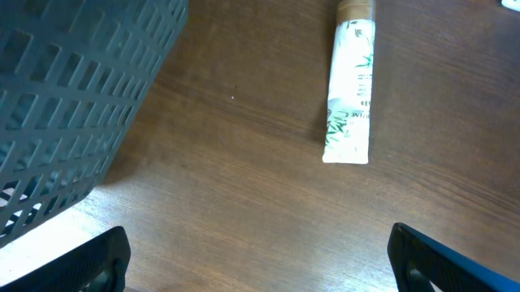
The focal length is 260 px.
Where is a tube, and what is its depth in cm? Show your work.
Pixel: (353, 56)
Edges: (329, 80), (372, 82)
Size in the image = √((372 - 329)² + (82 - 80)²) = 43 px
Real size ≈ 5.3 cm
Depth = focal length · real size / size in the image = 260 · 5.3 / 43 = 32.0 cm
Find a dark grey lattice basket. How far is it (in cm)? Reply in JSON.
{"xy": [85, 48], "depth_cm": 19.9}
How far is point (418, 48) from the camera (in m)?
0.37
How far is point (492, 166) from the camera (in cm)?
37.8
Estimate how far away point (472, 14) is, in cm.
36.7
